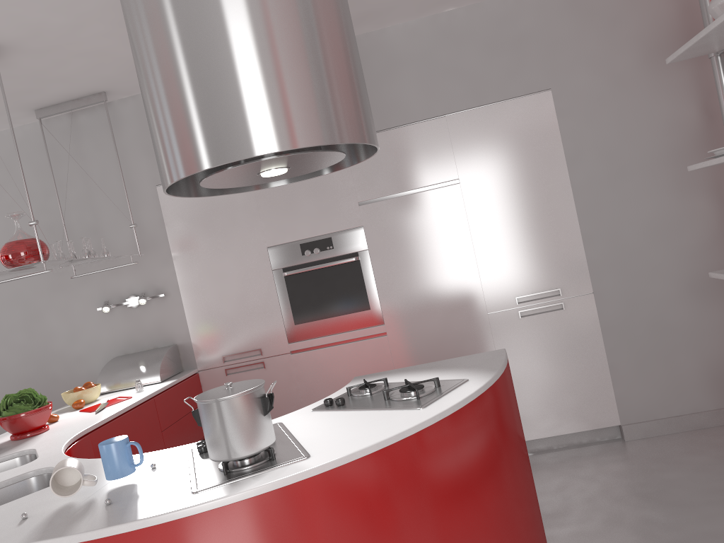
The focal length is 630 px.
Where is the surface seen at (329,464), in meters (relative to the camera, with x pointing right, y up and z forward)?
(-0.08, -0.47, 1.53)

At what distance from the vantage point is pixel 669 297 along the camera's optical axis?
11.5 ft

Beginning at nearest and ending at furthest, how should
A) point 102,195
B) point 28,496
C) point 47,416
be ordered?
1. point 28,496
2. point 47,416
3. point 102,195

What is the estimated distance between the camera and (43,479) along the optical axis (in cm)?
212

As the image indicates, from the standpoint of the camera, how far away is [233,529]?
1.45 meters

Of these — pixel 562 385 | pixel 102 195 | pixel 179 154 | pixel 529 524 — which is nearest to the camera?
pixel 179 154

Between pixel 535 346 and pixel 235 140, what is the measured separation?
100 inches

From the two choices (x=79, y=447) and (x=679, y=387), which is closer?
(x=79, y=447)

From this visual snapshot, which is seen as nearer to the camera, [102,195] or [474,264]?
[474,264]

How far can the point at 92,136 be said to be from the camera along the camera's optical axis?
3.88m

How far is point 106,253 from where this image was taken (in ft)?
11.8

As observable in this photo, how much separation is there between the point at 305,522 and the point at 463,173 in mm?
2504

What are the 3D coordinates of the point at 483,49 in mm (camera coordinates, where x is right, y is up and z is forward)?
(686, 1257, 3546)

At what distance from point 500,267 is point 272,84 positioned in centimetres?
233

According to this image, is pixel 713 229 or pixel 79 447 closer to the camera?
pixel 79 447

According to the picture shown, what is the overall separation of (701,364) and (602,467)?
0.84 metres

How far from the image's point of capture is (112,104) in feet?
12.6

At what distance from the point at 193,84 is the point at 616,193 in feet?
8.75

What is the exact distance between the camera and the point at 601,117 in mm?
3484

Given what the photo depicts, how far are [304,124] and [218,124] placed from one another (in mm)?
213

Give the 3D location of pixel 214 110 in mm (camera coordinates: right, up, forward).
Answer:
(-366, 399, 1556)

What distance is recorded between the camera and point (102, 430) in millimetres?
2784

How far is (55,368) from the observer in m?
4.01
